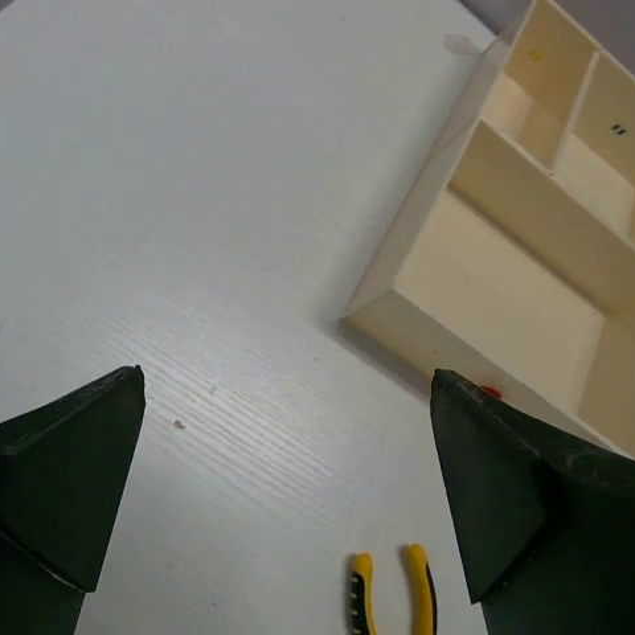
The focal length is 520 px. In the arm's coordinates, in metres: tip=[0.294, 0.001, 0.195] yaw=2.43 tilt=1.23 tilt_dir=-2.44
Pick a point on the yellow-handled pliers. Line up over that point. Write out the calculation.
Yellow-handled pliers: pixel (414, 554)
Going straight down, the gripper lands at: (171, 437)
Error right in the picture ≈ 0.161 m
Error up in the picture ≈ -0.071 m
Picture right, in the arm's axes = (cos(yaw), sin(yaw)) = (cos(2.43), sin(2.43)) = (-0.757, 0.653)
Picture up, in the arm's axes = (-sin(yaw), cos(yaw)) = (-0.653, -0.757)
Move = error right × picture right + error up × picture up = 0.161 × (-0.757, 0.653) + (-0.071) × (-0.653, -0.757) = (-0.076, 0.159) m
Goal = tip + move = (0.294, 0.001) + (-0.076, 0.159) = (0.218, 0.160) m
Distance to move = √((-0.076)² + 0.159²) = 0.176 m
Lined up to begin with (within 0.02 m)? 0.176 ≥ 0.02, so no
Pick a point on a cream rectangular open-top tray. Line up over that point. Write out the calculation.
Cream rectangular open-top tray: pixel (527, 271)
Going straight down, the gripper lands at: (171, 437)
Error right in the picture ≈ 0.288 m
Error up in the picture ≈ 0.150 m
Picture right, in the arm's axes = (cos(yaw), sin(yaw)) = (cos(2.43), sin(2.43)) = (-0.757, 0.653)
Picture up, in the arm's axes = (-sin(yaw), cos(yaw)) = (-0.653, -0.757)
Move = error right × picture right + error up × picture up = 0.288 × (-0.757, 0.653) + 0.150 × (-0.653, -0.757) = (-0.316, 0.075) m
Goal = tip + move = (0.294, 0.001) + (-0.316, 0.075) = (-0.022, 0.076) m
Distance to move = √((-0.316)² + 0.075²) = 0.325 m
Lined up to begin with (within 0.02 m)? 0.325 ≥ 0.02, so no
